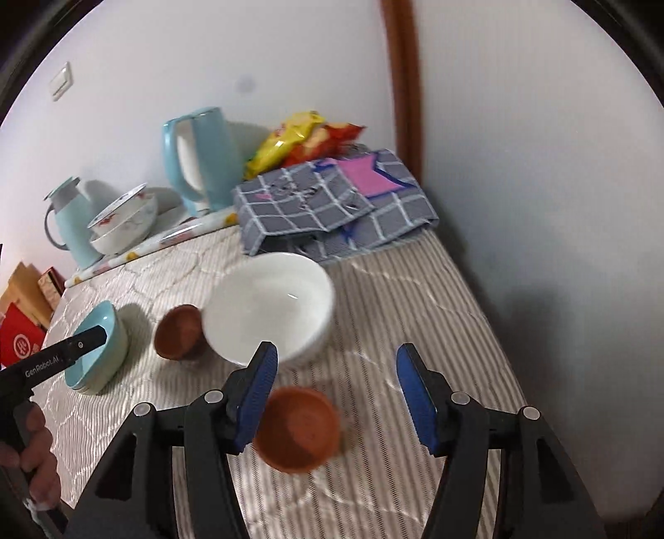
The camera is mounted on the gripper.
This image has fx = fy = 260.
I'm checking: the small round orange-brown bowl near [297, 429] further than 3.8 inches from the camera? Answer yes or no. yes
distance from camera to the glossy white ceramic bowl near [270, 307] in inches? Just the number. 10.2
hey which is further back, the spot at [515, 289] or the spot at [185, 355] spot at [515, 289]
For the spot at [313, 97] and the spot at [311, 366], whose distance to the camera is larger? spot at [313, 97]
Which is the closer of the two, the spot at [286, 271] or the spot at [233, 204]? spot at [286, 271]
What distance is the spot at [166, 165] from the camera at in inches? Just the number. 12.0
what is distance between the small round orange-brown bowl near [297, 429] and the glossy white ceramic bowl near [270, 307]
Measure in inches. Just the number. 5.0
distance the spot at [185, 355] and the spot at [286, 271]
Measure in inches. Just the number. 5.5
